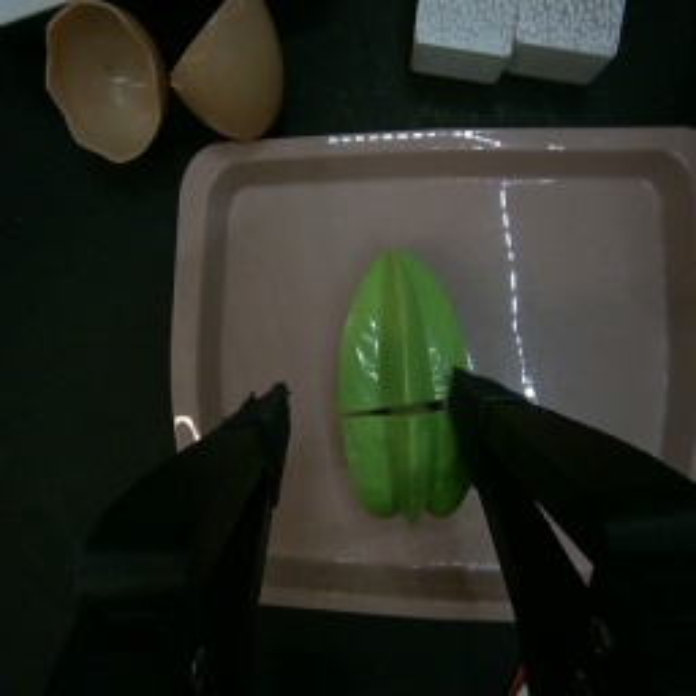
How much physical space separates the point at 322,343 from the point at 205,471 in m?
0.10

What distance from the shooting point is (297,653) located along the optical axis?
0.647ft

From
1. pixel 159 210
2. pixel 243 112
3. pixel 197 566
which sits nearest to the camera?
pixel 197 566

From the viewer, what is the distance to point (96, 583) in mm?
70

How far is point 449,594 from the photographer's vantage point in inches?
7.13

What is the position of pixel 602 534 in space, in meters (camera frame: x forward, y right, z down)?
(0.073, 0.044, 0.024)

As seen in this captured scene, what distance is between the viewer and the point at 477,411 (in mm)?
123

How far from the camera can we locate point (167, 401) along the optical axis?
19.7 cm

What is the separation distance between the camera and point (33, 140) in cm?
20.0

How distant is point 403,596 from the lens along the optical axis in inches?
7.16

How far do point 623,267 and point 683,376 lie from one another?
40mm

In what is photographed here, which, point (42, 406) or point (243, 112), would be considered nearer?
point (243, 112)

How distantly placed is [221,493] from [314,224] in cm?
11.9

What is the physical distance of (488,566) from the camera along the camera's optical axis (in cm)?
18.6

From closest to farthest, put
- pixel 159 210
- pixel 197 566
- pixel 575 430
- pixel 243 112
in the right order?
pixel 197 566 → pixel 575 430 → pixel 243 112 → pixel 159 210

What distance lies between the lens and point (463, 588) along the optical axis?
183 millimetres

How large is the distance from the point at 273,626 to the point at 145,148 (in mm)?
168

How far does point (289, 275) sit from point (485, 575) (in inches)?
5.12

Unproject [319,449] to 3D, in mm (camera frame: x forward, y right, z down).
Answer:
(190, -12, 33)

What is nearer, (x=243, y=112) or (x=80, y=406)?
(x=243, y=112)

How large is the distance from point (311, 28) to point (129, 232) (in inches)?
4.23

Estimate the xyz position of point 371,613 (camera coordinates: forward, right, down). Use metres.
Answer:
(0.183, 0.010, 0.085)

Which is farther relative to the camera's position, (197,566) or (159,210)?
(159,210)
